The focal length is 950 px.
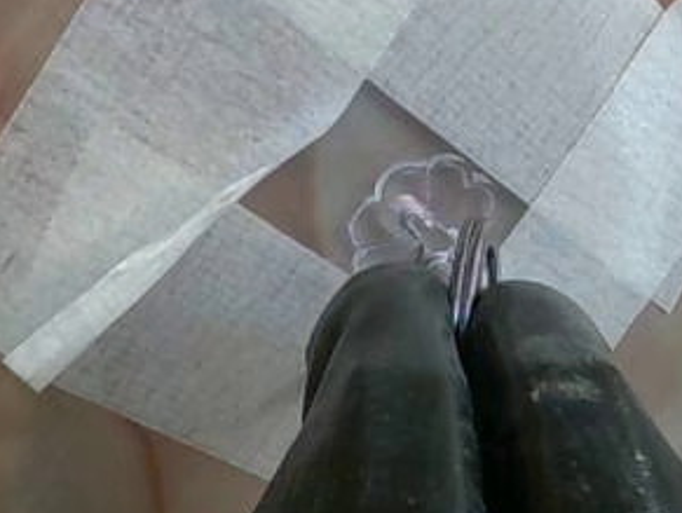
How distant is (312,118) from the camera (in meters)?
0.122

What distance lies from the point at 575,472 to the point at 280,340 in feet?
0.242

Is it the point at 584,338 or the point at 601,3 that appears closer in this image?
the point at 584,338

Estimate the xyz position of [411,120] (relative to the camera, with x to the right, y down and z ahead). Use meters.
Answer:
(0.010, -0.018, 0.128)

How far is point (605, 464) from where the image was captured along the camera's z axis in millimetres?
63

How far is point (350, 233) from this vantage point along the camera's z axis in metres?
0.132

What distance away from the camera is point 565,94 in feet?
0.444

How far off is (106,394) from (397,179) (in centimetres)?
4.9

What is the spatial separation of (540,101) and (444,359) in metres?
0.064

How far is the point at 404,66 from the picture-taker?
0.124 metres

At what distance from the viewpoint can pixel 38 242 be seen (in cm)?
11.4

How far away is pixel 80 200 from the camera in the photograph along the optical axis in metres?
0.114

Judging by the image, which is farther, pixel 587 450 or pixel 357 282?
pixel 357 282

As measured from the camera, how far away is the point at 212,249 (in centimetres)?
12.3

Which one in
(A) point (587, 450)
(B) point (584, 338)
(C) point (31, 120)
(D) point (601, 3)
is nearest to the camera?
(A) point (587, 450)

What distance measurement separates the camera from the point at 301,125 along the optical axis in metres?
0.122

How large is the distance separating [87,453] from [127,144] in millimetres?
43

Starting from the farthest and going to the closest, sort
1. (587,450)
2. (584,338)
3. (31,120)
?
(31,120) → (584,338) → (587,450)

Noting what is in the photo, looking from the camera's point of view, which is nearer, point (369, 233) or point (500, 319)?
point (500, 319)

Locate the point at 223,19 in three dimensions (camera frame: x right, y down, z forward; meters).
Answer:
(-0.014, -0.028, 0.114)

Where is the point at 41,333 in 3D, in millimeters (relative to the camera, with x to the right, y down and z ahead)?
(-37, 10, 118)

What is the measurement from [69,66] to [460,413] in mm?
65
